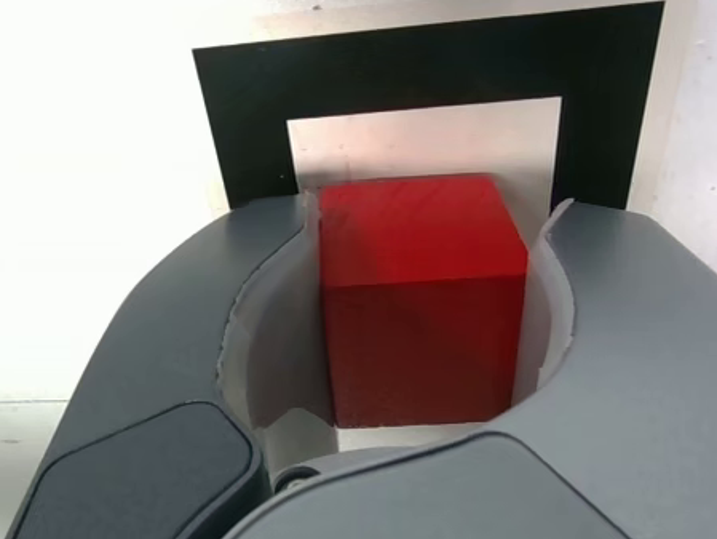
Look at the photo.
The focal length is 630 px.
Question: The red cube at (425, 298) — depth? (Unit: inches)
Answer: 4.6 inches

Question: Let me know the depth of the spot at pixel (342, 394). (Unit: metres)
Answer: 0.127 metres

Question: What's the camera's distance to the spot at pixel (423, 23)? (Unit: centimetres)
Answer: 12.9 centimetres

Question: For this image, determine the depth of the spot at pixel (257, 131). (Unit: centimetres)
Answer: 14.4 centimetres

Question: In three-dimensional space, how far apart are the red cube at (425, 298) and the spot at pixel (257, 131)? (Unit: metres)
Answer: 0.059 metres

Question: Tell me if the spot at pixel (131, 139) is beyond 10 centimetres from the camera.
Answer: yes

